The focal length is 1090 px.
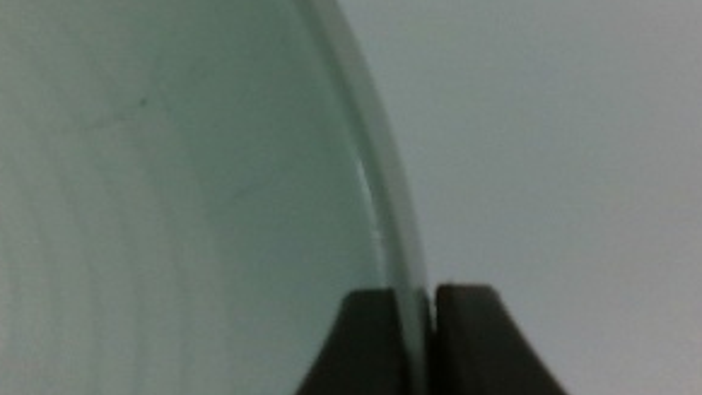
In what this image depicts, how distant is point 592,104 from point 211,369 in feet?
0.452

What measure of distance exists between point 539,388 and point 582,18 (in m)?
0.170

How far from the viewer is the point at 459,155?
0.269 metres

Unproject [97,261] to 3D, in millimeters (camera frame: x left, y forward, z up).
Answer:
(36, 157, -9)

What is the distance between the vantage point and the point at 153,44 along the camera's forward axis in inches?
5.77

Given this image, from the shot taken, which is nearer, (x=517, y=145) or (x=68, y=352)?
(x=68, y=352)

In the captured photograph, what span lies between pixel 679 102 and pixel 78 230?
15.3 centimetres

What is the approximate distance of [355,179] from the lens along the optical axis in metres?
0.270

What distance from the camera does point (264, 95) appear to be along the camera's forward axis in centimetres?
14.5

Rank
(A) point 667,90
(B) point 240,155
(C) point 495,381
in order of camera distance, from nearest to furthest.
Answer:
(C) point 495,381, (B) point 240,155, (A) point 667,90

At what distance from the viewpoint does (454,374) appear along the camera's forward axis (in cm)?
10.8

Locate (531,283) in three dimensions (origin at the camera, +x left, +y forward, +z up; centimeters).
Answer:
(-4.5, 27.0, -2.1)

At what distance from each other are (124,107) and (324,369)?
0.061m

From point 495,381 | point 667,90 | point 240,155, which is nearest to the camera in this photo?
point 495,381

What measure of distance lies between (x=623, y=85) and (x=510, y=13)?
0.105ft

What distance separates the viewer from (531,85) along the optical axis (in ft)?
0.861

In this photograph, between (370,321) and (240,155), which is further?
(240,155)

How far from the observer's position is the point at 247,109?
146mm

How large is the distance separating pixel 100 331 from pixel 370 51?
129 mm

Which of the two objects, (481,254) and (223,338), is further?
(481,254)

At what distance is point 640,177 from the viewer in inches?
10.20

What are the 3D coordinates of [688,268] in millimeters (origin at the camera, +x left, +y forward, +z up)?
(-80, 259, -17)

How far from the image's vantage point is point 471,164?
26.8 centimetres
